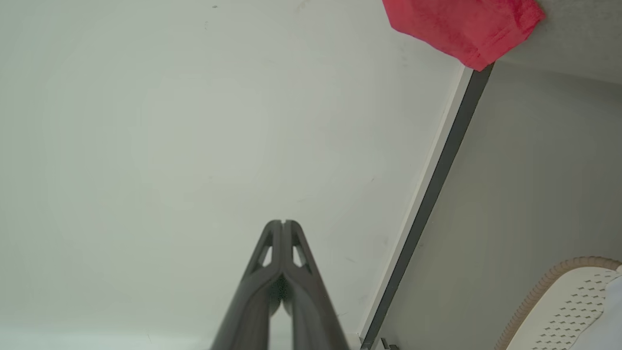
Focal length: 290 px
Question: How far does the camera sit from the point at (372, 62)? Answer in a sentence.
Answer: The depth of the point at (372, 62) is 644 millimetres.

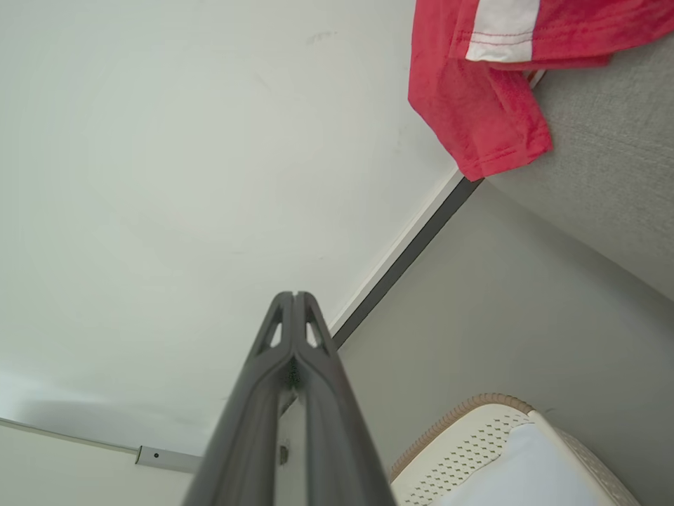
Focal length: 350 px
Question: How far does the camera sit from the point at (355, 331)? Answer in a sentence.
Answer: The depth of the point at (355, 331) is 917 millimetres.

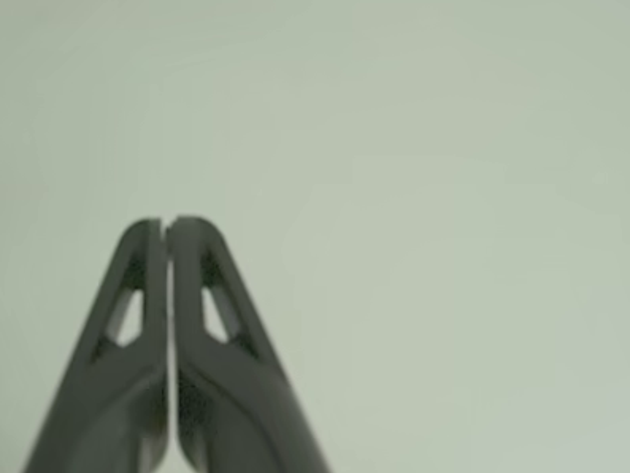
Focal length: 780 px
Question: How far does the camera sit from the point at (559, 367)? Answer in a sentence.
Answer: The depth of the point at (559, 367) is 961 millimetres.

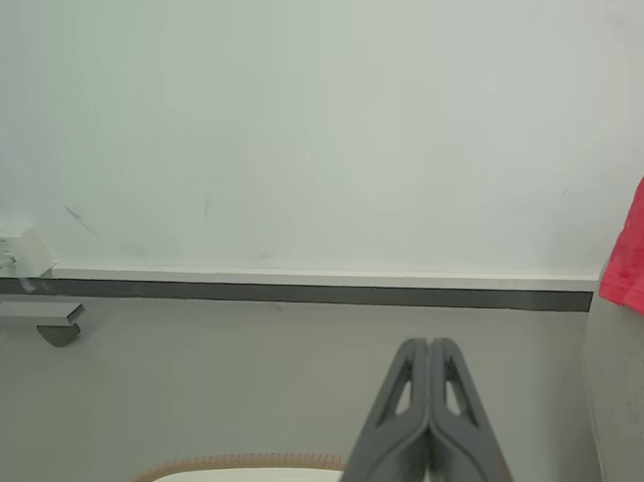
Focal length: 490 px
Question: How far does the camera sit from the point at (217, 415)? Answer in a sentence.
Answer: The depth of the point at (217, 415) is 718 millimetres.

